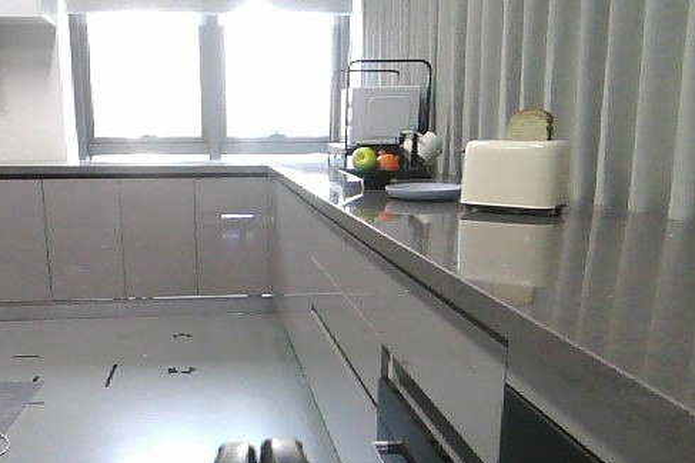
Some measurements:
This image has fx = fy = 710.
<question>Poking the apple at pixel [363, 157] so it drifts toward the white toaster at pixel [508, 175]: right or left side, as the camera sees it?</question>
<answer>left</answer>
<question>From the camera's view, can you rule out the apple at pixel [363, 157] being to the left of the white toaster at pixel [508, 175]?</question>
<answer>no</answer>
